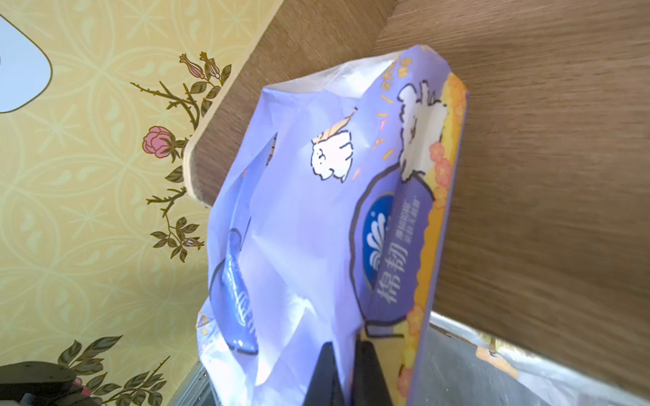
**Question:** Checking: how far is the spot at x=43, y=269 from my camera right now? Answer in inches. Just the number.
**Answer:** 19.5

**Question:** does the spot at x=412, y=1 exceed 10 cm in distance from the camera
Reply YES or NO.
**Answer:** YES

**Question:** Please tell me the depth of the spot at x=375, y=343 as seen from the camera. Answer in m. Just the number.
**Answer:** 0.093

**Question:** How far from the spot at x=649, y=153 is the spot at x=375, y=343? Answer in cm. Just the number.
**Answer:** 11.8

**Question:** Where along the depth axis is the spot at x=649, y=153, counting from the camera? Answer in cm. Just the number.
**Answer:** 10.7

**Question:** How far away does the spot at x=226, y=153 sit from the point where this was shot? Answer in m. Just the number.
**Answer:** 0.180

